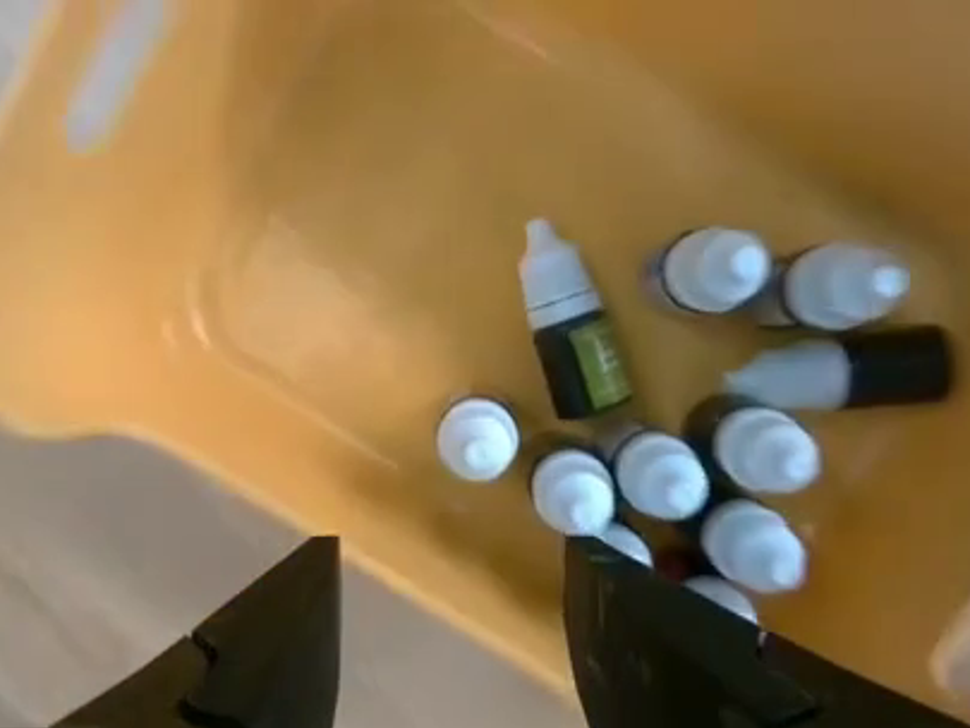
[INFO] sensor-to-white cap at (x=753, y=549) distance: 16.6 centimetres.
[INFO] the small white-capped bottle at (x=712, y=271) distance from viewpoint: 15.7 centimetres.
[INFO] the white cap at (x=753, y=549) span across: 2.3 centimetres.
